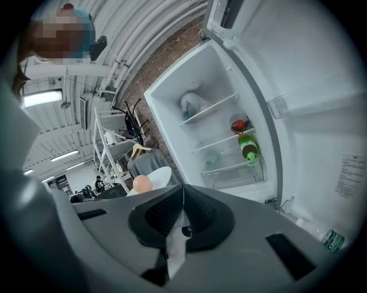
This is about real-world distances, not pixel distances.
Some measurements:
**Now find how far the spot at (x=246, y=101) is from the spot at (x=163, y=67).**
113.5 centimeters

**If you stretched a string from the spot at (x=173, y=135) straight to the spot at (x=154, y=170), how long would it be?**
39.6 centimeters

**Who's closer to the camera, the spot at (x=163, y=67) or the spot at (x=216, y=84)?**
the spot at (x=216, y=84)

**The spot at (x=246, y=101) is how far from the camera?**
30.7 centimeters

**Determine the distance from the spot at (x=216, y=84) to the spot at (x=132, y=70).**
148.2 centimeters

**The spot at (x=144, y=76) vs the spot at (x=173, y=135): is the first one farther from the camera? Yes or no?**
yes

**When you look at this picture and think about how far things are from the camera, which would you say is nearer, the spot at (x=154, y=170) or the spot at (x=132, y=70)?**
the spot at (x=154, y=170)

